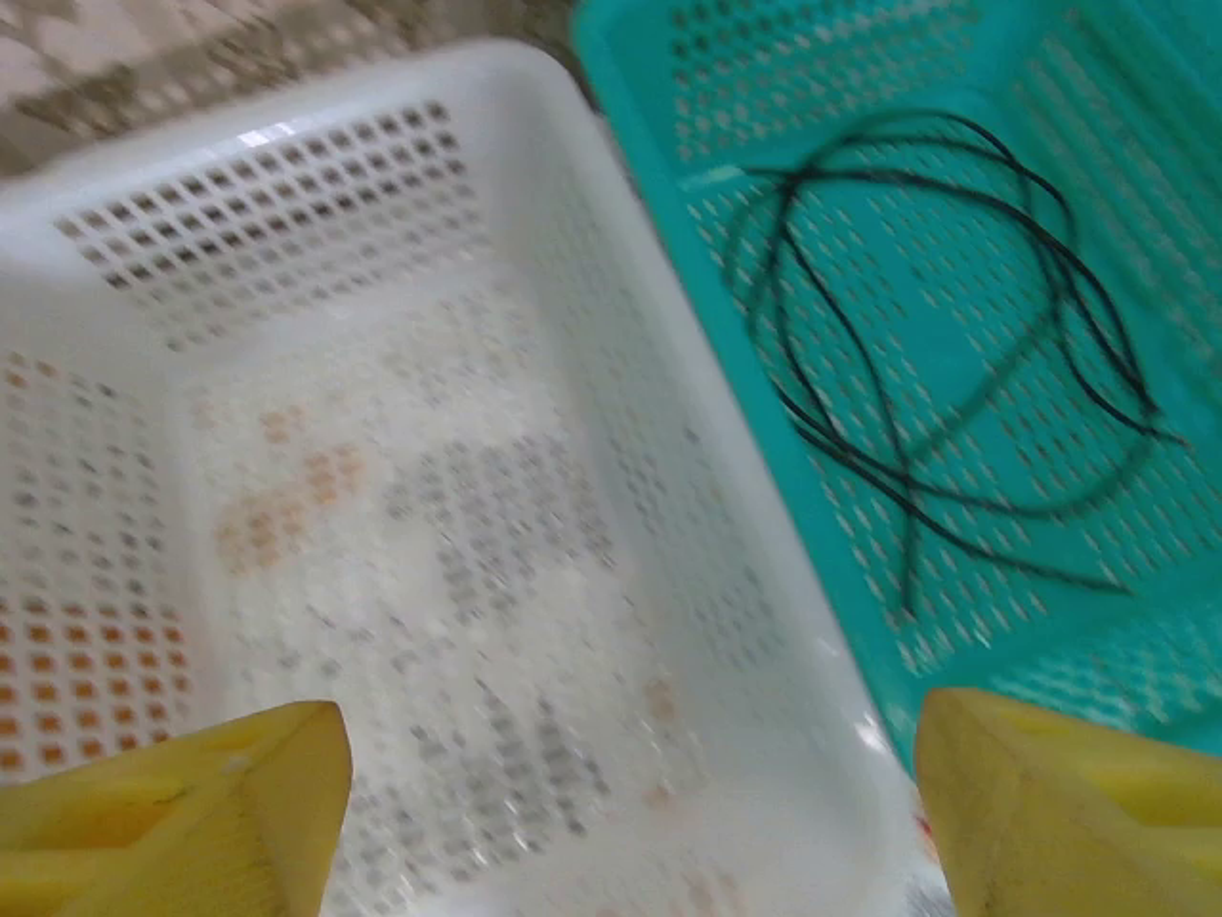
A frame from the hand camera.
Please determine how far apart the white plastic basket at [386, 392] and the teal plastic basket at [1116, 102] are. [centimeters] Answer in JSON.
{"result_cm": 37.4}
